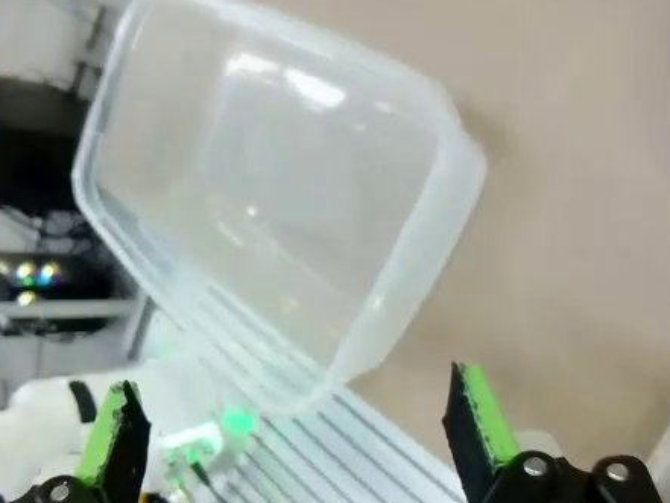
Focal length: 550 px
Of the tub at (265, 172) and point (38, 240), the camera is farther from point (38, 240).
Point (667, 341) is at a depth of 27.3 cm.
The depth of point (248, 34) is 48.1 cm.
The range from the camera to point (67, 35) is 210.2 cm.
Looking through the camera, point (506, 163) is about 33.7 cm away.
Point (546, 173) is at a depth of 32.1 cm.
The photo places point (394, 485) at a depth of 53.9 cm.
